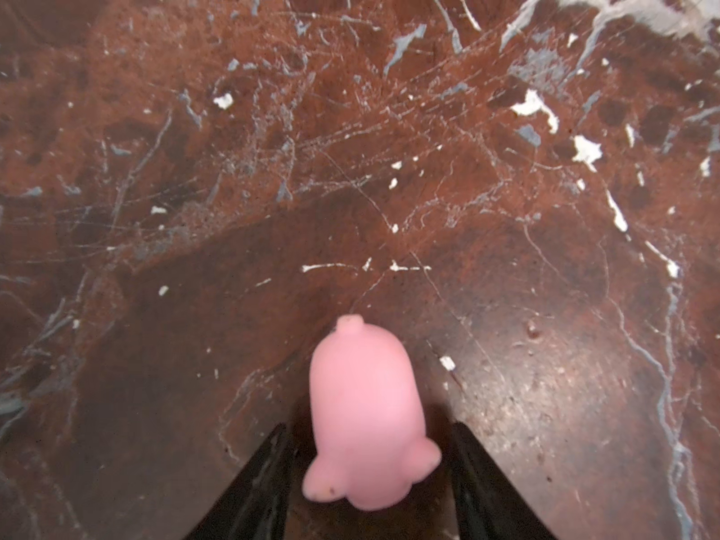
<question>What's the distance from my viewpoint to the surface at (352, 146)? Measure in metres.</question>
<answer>0.11</answer>
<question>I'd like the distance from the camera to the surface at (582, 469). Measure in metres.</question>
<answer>0.09</answer>
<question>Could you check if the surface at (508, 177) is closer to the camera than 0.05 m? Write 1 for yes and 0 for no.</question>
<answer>0</answer>
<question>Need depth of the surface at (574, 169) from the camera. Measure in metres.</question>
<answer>0.10</answer>
